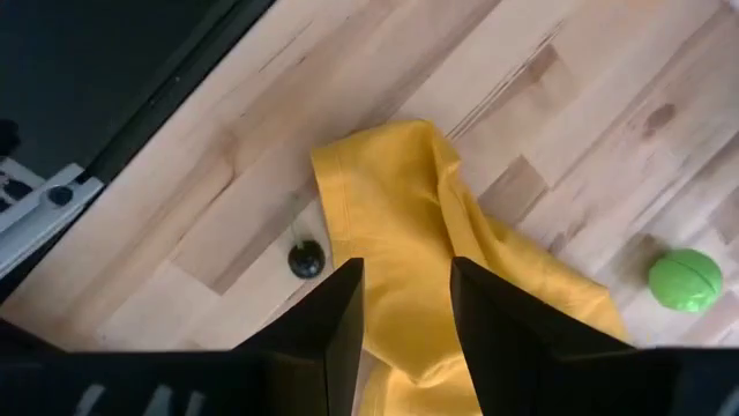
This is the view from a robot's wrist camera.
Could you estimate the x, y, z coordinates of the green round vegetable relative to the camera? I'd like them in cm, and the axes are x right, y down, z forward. (24.5, 5.1, 29.7)
